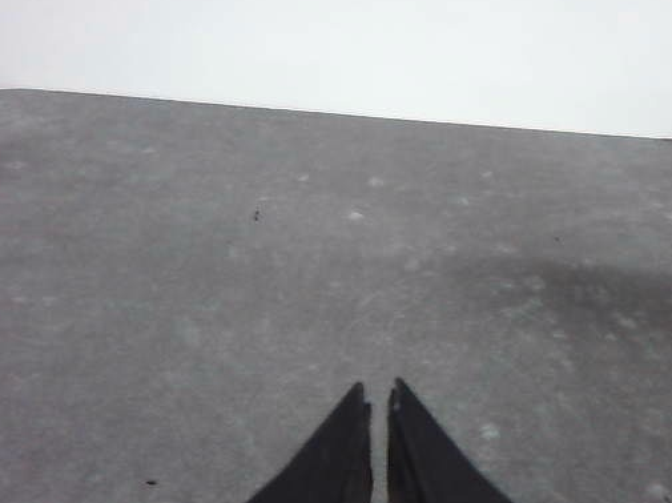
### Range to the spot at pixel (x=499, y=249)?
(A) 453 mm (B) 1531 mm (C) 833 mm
(A) 453 mm

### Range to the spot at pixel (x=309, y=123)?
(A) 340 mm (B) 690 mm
(B) 690 mm

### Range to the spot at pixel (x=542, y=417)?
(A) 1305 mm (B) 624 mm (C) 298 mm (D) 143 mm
(C) 298 mm

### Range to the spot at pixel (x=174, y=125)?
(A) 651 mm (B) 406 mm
(A) 651 mm

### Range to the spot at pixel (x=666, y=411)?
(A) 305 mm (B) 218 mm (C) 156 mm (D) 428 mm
(A) 305 mm

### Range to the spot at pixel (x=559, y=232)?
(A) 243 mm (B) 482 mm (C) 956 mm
(B) 482 mm

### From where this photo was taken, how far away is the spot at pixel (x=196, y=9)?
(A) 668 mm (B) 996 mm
(A) 668 mm

